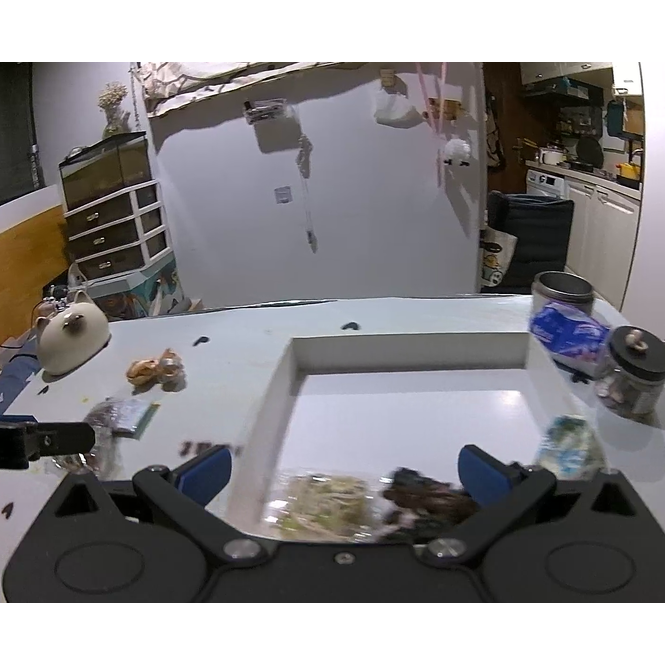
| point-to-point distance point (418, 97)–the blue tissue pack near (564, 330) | 34.9 inches |
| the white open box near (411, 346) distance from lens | 17.0 inches |
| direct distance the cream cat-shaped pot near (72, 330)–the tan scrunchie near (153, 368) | 9.8 inches |
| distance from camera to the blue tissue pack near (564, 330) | 16.1 inches |
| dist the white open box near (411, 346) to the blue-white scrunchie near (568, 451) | 9.3 inches |
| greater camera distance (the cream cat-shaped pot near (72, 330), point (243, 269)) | point (243, 269) |
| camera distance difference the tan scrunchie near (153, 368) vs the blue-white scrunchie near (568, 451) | 9.5 inches |
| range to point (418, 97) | 35.4 inches |
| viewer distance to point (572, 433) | 9.5 inches |
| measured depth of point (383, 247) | 46.6 inches |
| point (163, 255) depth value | 46.5 inches |
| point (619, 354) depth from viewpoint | 11.9 inches |
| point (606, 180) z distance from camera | 57.2 inches |
